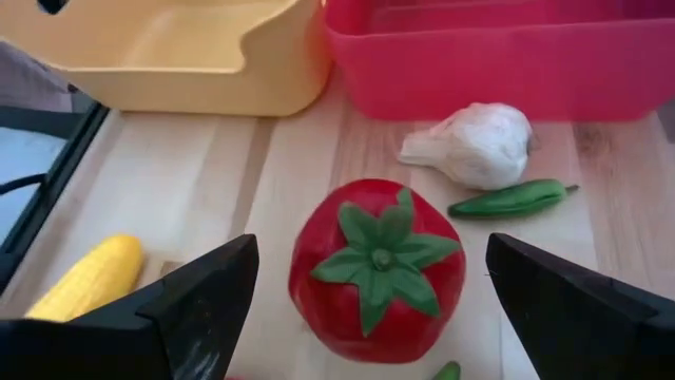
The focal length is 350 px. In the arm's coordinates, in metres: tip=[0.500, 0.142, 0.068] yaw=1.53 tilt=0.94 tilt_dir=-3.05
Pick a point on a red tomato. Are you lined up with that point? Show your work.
Red tomato: pixel (402, 338)
Where the gripper would land, going straight down: (376, 255)
Error right in the image ≈ 0.006 m
Error up in the image ≈ -0.024 m
Image right, in the arm's axes = (cos(yaw), sin(yaw)) = (cos(1.53), sin(1.53)) = (0.041, 0.999)
Image up, in the arm's axes = (-sin(yaw), cos(yaw)) = (-0.999, 0.041)
Move = error right × image right + error up × image up = 0.006 × (0.041, 0.999) + (-0.024) × (-0.999, 0.041) = (0.024, 0.005) m
New position = tip + move = (0.500, 0.142) + (0.024, 0.005) = (0.524, 0.147) m
Distance to move = √(0.024² + 0.005²) = 0.025 m
Lined up (within 0.02 m)? 0.025 ≥ 0.02, so no
